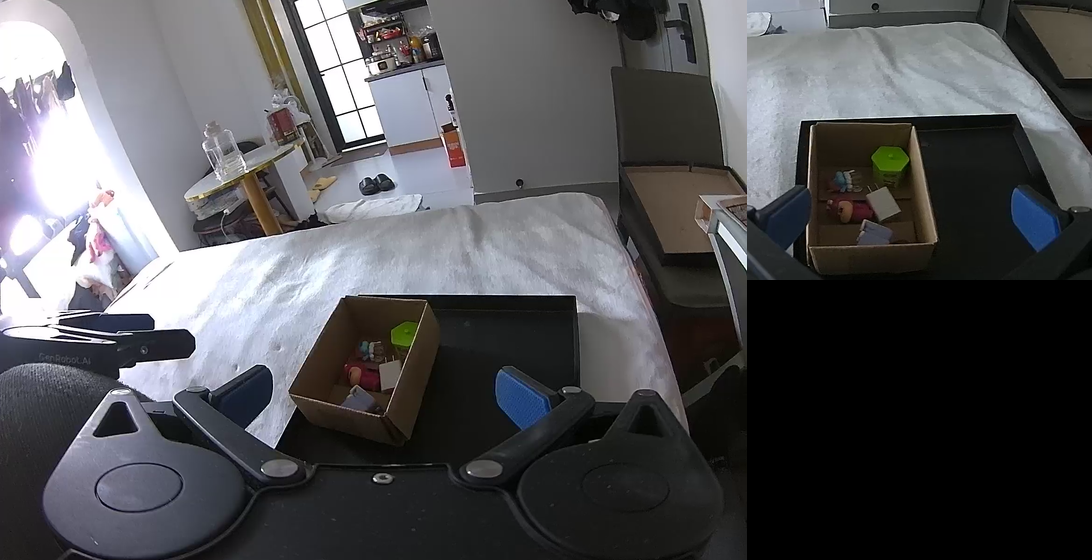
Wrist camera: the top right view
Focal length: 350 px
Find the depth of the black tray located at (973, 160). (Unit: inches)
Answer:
23.2 inches
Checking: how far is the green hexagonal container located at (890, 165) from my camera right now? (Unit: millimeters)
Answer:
491 millimeters
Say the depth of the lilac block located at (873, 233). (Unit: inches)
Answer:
16.6 inches
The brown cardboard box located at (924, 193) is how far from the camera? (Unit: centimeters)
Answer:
43.4 centimeters
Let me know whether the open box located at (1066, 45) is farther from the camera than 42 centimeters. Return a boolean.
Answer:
true
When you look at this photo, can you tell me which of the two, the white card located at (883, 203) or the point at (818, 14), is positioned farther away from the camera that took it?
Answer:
the point at (818, 14)
